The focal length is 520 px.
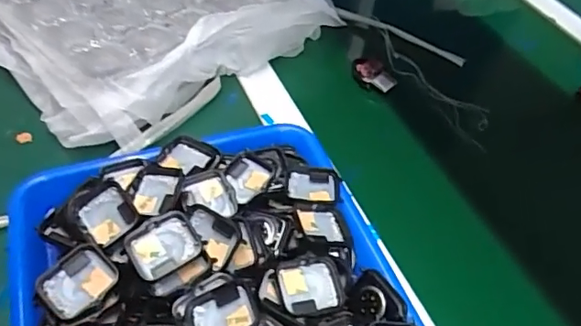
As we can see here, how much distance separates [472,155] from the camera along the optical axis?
0.612m

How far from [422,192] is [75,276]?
14.00 inches

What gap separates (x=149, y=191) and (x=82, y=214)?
0.049 metres

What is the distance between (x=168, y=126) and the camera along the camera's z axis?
0.485 metres

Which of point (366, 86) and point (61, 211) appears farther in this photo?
point (366, 86)

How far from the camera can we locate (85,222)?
1.170 ft

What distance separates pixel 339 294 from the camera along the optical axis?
0.343 m

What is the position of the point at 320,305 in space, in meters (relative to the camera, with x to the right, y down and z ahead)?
(0.019, 0.093, 0.339)

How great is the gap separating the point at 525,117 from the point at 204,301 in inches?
17.42

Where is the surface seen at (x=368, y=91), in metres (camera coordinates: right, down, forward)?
(0.085, -0.078, 0.564)

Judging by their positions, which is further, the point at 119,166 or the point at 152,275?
the point at 119,166

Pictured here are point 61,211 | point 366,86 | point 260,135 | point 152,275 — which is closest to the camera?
point 152,275

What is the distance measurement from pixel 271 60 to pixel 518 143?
294 mm

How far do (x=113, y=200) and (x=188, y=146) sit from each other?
86 mm

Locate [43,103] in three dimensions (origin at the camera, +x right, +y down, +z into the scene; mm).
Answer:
(-230, -55, 484)

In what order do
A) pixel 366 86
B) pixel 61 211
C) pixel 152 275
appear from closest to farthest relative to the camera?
1. pixel 152 275
2. pixel 61 211
3. pixel 366 86

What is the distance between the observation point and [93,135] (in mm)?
446

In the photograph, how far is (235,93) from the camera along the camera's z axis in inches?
21.27

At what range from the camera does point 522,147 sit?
59.0cm

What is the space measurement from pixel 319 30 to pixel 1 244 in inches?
15.54

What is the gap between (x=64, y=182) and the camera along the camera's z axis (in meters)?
0.403

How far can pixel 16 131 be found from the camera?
18.54 inches

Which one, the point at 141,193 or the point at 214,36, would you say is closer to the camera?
the point at 141,193
